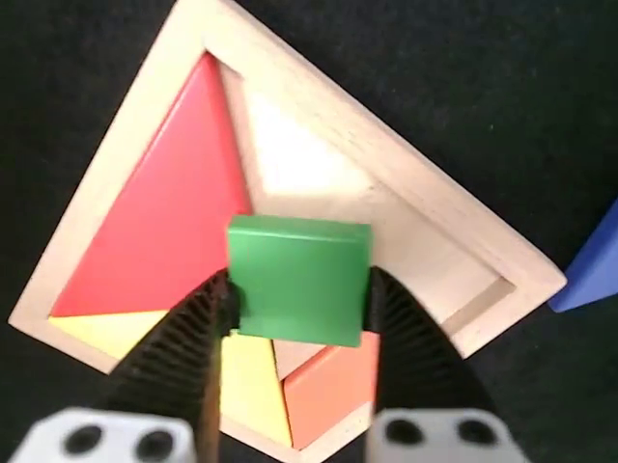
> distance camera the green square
Approximately 119 mm.
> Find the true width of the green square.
Approximately 38 mm.
